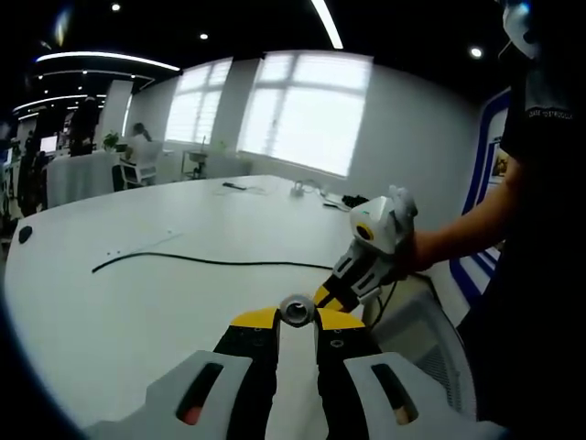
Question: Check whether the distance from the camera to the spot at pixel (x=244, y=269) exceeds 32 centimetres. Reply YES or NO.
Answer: YES

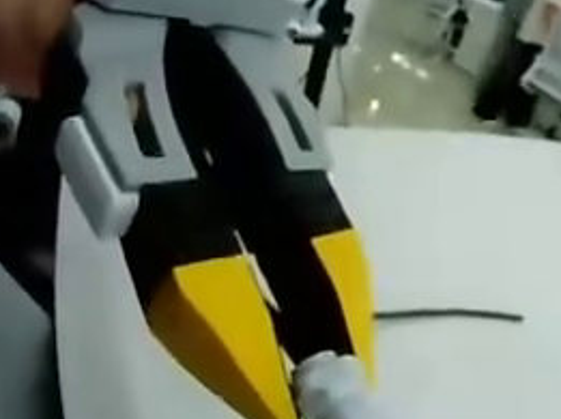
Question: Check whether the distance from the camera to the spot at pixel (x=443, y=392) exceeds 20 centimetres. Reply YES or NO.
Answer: YES

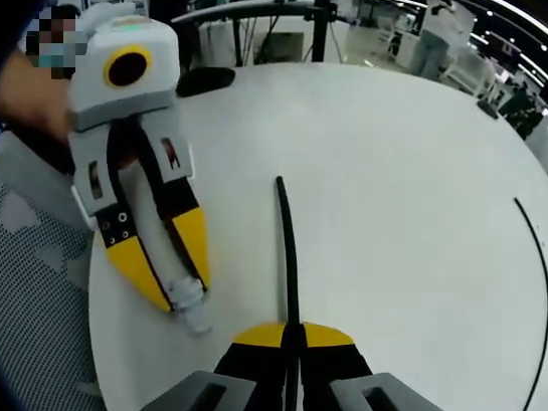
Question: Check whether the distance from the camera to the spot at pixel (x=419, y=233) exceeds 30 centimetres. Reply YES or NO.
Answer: NO

